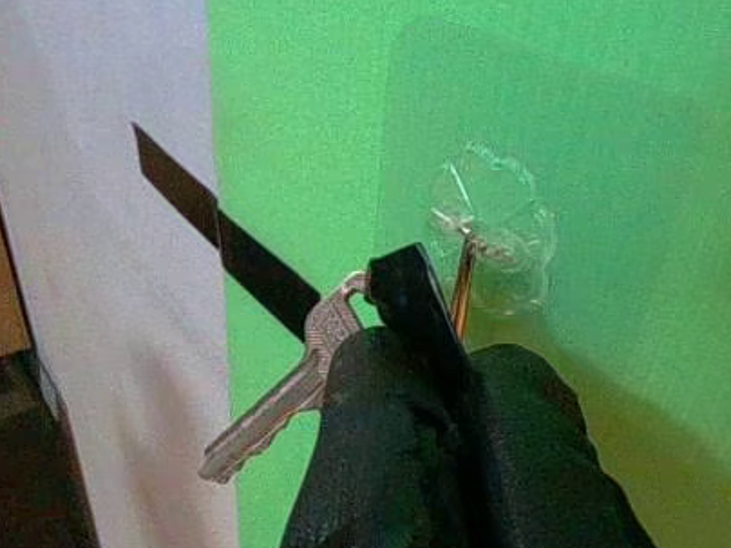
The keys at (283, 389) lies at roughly 0.13 m from the camera.
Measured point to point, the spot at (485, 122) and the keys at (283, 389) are 0.06 m apart.
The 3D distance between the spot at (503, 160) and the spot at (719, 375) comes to 0.04 m.
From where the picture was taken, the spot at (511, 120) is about 0.10 m away.
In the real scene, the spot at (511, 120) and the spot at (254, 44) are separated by 0.07 m, point to point.
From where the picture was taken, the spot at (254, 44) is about 0.15 m away.
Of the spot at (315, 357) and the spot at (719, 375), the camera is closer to the spot at (719, 375).
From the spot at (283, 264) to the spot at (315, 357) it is 0.05 m.
